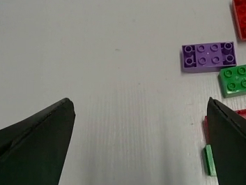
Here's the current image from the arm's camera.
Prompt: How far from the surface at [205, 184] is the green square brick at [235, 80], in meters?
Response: approximately 0.122 m

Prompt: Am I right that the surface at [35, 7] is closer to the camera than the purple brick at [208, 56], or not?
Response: no

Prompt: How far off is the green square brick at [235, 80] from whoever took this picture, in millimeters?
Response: approximately 305 mm

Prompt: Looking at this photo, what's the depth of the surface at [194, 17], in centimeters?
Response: approximately 36.0 cm

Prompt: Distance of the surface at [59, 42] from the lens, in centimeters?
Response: approximately 39.6 cm

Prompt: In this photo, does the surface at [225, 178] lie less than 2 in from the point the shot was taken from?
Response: no

